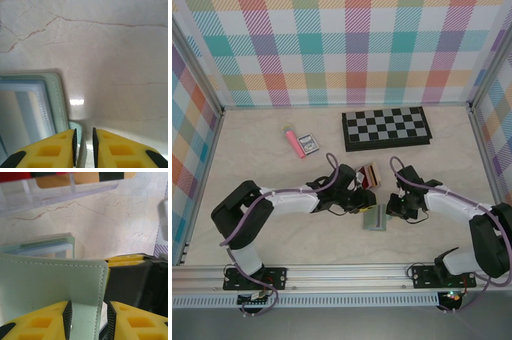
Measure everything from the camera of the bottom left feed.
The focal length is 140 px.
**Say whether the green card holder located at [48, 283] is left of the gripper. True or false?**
True.

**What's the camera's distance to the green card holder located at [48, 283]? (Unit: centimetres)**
About 9.3 centimetres.

